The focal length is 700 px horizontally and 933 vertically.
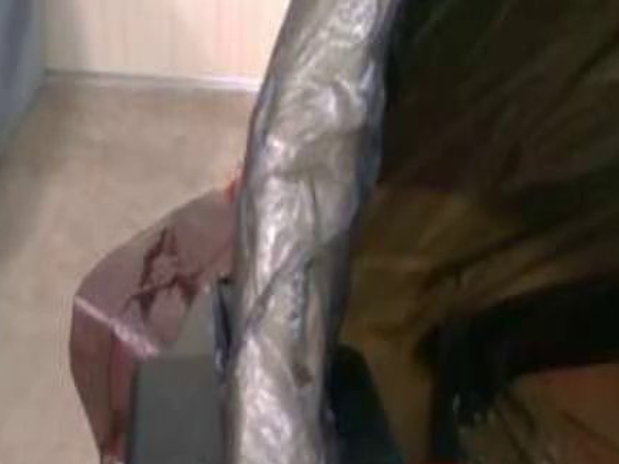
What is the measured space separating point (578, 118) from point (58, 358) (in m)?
0.53

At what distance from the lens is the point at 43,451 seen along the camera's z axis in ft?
1.81

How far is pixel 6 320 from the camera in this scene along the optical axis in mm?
652

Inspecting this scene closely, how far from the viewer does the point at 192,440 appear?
11.3cm

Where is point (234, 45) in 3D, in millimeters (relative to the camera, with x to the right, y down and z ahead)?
(-110, -200, 1028)

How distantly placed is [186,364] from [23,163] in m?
0.80

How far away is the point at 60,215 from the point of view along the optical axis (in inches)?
30.92

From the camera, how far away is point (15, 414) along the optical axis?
0.57 meters

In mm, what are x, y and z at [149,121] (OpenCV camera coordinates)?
(-219, -114, 958)

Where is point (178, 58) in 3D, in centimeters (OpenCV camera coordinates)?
(-19.3, -19.0, 103.2)

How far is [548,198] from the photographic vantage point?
0.753 ft

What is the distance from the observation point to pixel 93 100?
0.98 meters

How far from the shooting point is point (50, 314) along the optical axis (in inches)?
26.25

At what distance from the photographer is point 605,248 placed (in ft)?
0.79

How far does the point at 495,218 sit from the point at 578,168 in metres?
0.03
